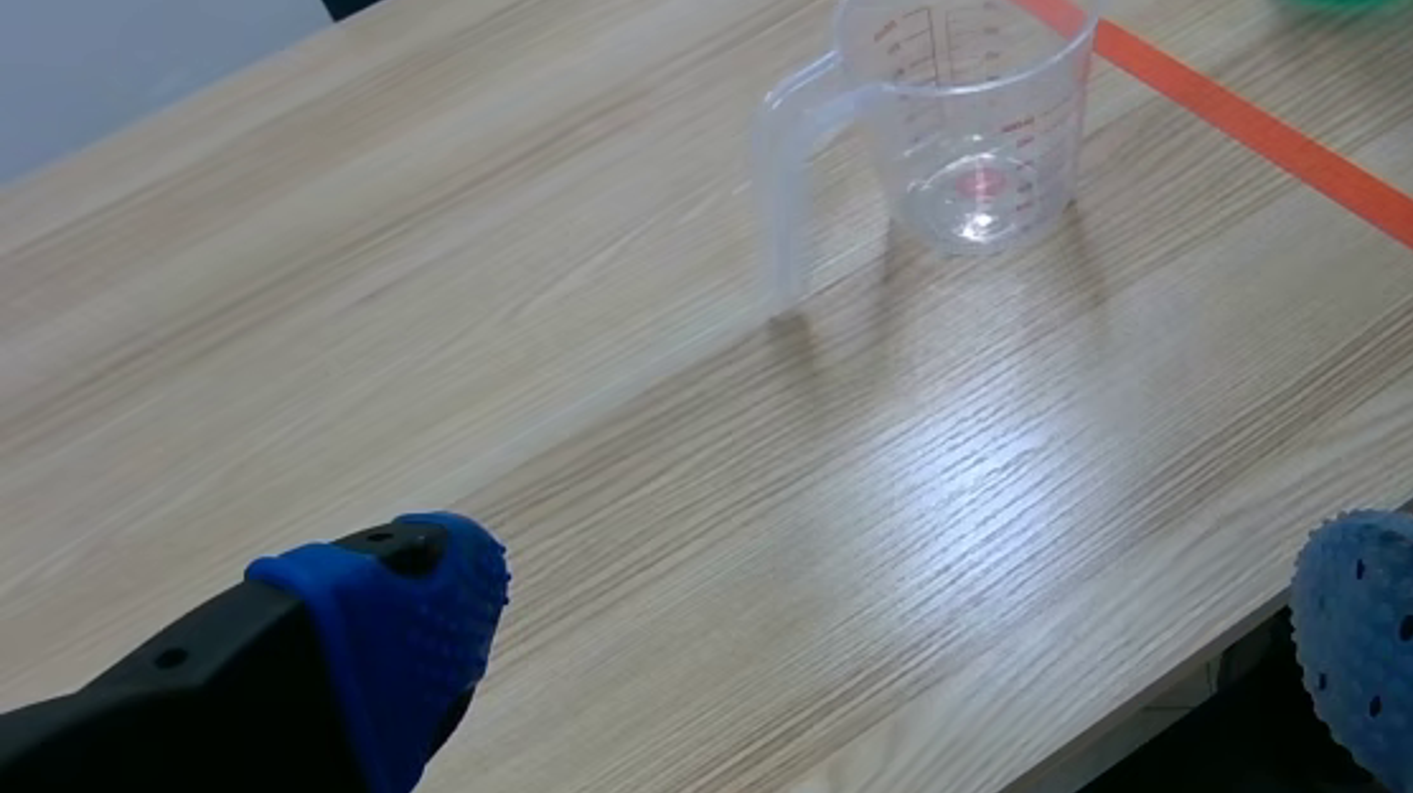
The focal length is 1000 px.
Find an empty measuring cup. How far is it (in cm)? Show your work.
Position in the image: (966, 95)
Edges: (754, 136), (1083, 102)
Apparent size = √((1083 - 754)² + (136 - 102)²) = 331 px
Physical size ≈ 11.4 cm
Distance from the camera = focal length × physical size / apparent size = 1000 × 11.4 / 331 = 34.4 cm
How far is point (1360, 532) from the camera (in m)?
0.097
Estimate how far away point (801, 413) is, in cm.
36.7
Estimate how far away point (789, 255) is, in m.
0.379
